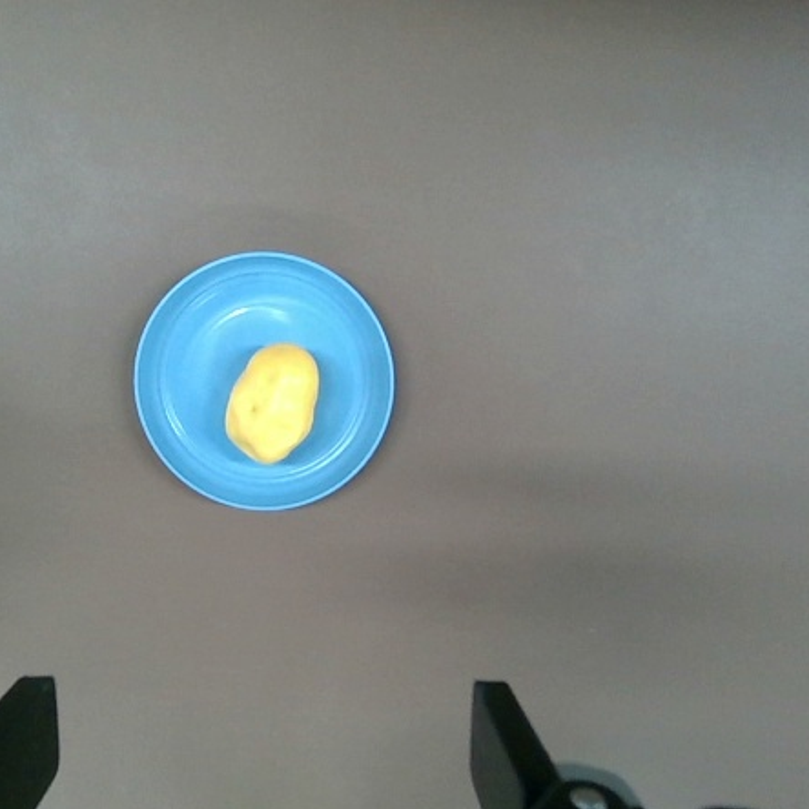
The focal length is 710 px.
Q1. The plate at pixel (174,392) would fall on which page of a book spread, left or right, if the image is printed as-is?
A1. Left.

Q2. If the photo were rotated a quarter turn counterclockwise, would the potato end up nearer the top or bottom?
A2. Bottom.

Q3. In an unaltered print of this photo, which half, left or right, should you tell a friend to check for the potato?
A3. Left.

